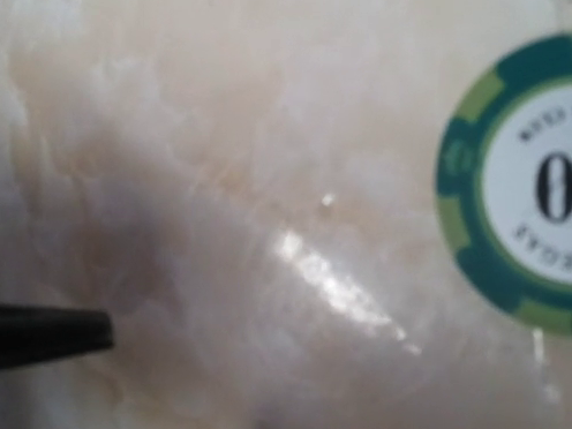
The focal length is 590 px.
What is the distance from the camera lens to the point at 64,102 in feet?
0.459

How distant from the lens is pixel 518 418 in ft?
0.259

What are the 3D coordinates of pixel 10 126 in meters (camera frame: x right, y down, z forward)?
(-0.078, -0.025, 0.155)

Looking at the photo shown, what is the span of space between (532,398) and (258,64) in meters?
0.072

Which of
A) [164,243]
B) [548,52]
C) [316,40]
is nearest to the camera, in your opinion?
[548,52]

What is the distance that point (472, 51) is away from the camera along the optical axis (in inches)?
3.25

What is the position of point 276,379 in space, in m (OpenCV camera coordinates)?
(-0.002, 0.030, 0.103)

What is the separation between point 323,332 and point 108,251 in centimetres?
5.8

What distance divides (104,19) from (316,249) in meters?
0.078

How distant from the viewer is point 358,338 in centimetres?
9.4

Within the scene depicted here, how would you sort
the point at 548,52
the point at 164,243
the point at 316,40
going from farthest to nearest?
the point at 164,243
the point at 316,40
the point at 548,52

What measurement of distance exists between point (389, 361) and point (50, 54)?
0.114 metres

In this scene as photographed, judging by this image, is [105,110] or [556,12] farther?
[105,110]

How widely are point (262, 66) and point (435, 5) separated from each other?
0.109 ft

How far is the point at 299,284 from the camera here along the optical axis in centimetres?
10.0

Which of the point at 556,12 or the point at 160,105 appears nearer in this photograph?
the point at 556,12

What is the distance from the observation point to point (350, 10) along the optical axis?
3.70 inches

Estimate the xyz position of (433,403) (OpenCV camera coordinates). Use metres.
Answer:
(0.023, 0.029, 0.086)

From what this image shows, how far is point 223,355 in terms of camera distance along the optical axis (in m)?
0.110

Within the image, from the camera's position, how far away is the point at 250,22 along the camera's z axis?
10.6 centimetres

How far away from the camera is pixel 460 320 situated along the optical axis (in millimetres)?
84

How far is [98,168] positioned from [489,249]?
9.0 centimetres

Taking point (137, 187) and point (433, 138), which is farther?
point (137, 187)
